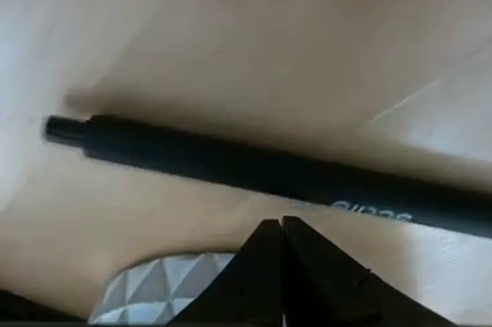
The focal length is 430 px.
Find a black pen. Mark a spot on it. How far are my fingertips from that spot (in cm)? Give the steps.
Where the fingertips would meet: pixel (269, 237), depth ≈ 11.0 cm
Black pen: pixel (332, 186), depth ≈ 11.0 cm
Forward = object depth - fingertip depth = 11.0 - 11.0 = 0.0 cm
Right of the fingertips ≈ 1.6 cm
Down from the fingertips ≈ -1.3 cm
Straight-line distance = √(forward² + right² + down²) = √(0.0² + 1.6² + (-1.3)²) = 2.1 cm
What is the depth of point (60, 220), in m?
0.151
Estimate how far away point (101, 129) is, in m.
0.106
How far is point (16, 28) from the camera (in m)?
0.093
